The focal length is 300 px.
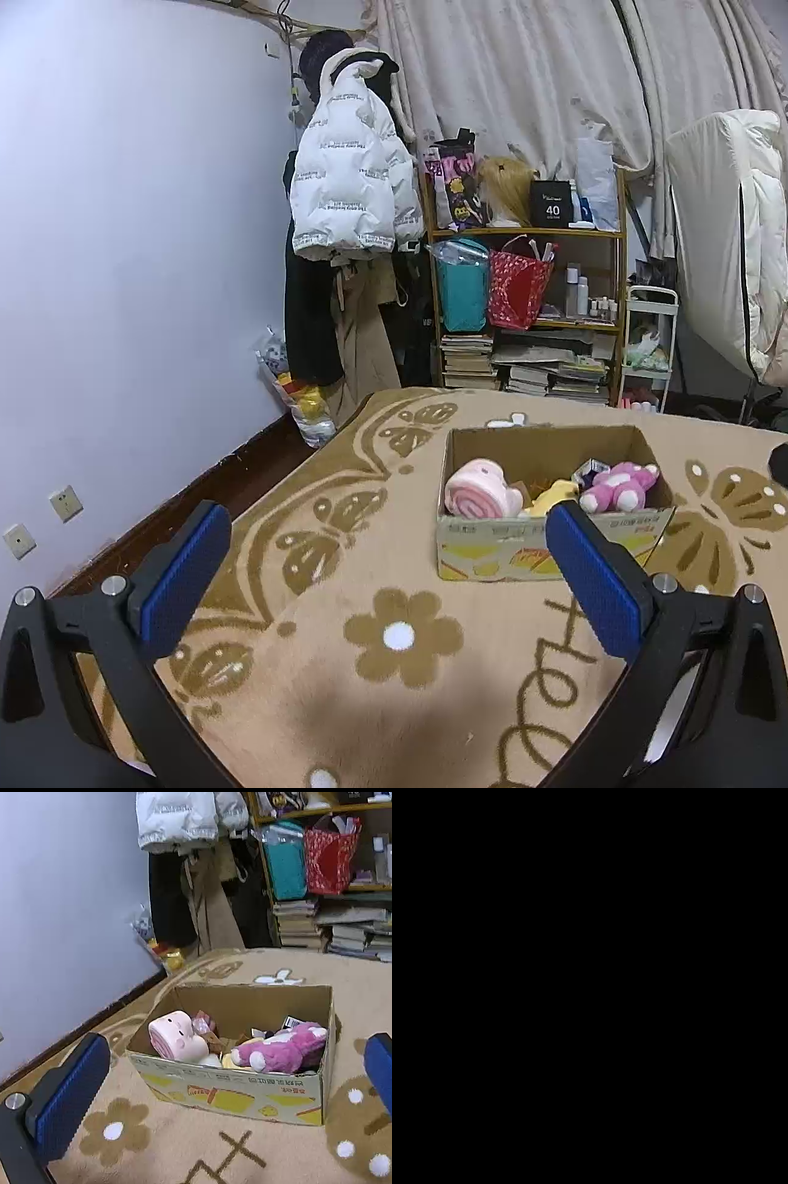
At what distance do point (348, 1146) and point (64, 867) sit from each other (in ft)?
4.468

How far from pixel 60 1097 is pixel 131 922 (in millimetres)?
1397

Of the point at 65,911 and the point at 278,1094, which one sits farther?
the point at 65,911

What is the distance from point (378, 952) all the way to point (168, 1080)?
1.119 meters

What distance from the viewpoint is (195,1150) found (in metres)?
0.345

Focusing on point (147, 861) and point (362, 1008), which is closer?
point (362, 1008)

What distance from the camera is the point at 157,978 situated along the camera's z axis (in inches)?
65.12

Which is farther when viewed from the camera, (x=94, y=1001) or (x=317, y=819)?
(x=94, y=1001)

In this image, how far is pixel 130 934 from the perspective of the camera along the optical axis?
4.844 feet

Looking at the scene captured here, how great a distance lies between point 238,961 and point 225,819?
643 millimetres

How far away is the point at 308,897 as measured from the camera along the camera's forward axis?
3.882ft

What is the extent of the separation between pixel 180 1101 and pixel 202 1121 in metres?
0.042

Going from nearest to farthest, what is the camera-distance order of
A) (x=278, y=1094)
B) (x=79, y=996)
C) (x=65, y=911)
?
(x=278, y=1094) → (x=65, y=911) → (x=79, y=996)

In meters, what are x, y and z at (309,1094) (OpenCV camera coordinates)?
(0.112, 0.113, 0.284)

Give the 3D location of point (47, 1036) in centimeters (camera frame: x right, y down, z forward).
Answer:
(-69.3, 24.3, 127.9)

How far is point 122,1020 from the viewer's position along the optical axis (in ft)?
2.170

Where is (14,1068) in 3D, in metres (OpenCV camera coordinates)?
(-0.831, 0.388, 1.173)

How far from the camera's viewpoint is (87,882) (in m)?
1.265

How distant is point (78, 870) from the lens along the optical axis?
1221mm

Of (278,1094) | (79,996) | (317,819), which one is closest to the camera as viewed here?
(278,1094)

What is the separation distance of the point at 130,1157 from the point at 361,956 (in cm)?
119.0

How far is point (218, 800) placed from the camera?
3.228 ft

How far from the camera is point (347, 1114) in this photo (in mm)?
315
